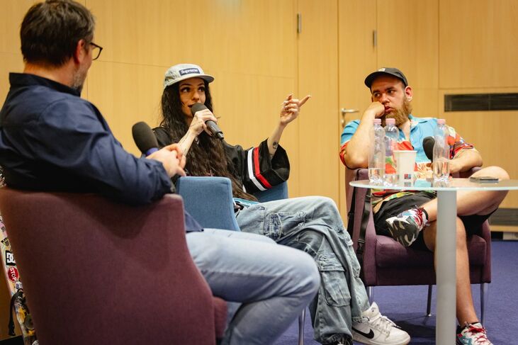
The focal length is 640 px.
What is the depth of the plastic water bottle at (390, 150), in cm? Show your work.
Edges: (391, 118), (392, 183)
Physical size ≈ 30.2 cm
Size in the image = sqrt((392 - 391)^2 + (183 - 118)^2) = 65 px
Depth = focal length * physical size / size in the image = 640 * 30.2 / 65 = 297.4 cm
